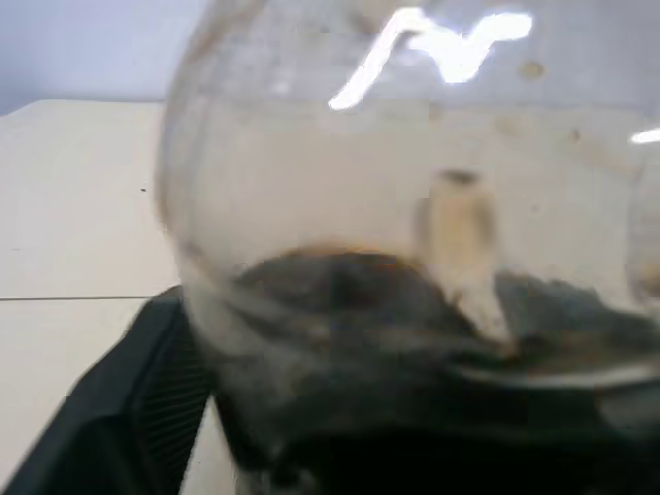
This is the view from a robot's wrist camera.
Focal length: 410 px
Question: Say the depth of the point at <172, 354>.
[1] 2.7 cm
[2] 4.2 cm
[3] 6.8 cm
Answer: 3

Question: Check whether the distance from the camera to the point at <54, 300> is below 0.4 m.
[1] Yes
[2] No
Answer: 1

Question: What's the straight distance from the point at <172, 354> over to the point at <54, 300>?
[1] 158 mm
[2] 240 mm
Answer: 1

